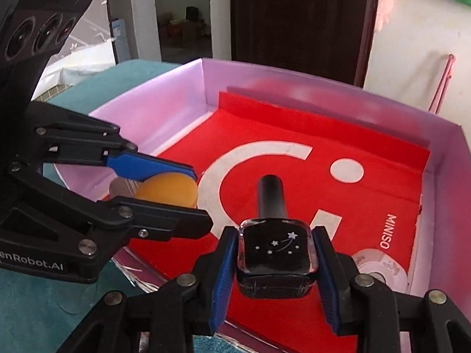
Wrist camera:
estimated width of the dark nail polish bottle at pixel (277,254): 3.2cm
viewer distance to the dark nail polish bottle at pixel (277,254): 10.0cm
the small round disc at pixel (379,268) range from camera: 12.9cm
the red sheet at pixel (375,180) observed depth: 21.8cm
